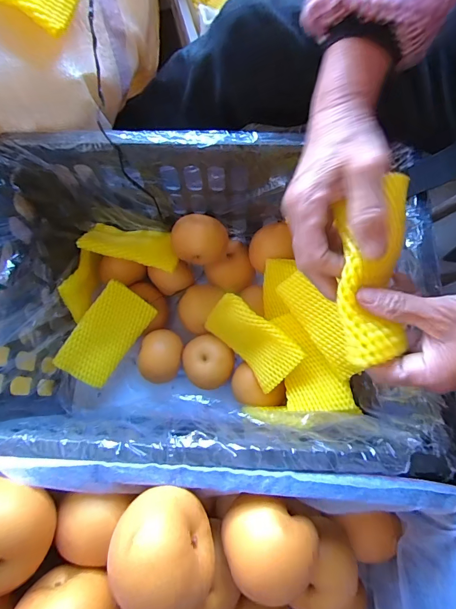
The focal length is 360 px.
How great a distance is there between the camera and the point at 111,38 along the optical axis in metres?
0.439

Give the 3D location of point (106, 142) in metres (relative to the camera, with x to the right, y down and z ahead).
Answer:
(-0.137, -0.182, 0.402)

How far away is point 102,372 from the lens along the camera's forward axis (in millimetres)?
531

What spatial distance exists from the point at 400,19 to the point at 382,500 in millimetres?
360

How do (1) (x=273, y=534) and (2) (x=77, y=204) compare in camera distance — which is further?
(2) (x=77, y=204)

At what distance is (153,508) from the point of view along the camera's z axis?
0.950 feet

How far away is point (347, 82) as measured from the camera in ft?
0.819

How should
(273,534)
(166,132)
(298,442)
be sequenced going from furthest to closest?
(166,132) → (298,442) → (273,534)

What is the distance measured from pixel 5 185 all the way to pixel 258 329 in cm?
35.1

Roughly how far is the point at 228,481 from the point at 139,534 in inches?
3.21

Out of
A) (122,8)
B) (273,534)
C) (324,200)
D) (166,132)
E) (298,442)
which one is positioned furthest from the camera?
(122,8)

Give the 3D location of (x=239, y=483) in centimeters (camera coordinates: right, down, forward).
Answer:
(1.0, 15.5, 30.9)

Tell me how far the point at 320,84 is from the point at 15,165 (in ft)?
1.134

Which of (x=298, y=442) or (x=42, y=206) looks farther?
(x=42, y=206)

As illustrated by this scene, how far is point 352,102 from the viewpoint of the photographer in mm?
250

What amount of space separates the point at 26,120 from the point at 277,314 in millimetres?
388

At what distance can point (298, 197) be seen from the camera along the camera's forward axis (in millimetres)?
256

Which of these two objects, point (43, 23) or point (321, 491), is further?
point (43, 23)

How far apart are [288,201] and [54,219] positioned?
382 millimetres

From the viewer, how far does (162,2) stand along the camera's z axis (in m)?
0.793

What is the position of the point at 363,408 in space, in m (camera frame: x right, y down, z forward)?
(0.179, 0.138, 0.472)

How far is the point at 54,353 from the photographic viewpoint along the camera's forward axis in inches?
20.29

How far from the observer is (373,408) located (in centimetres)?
45.1
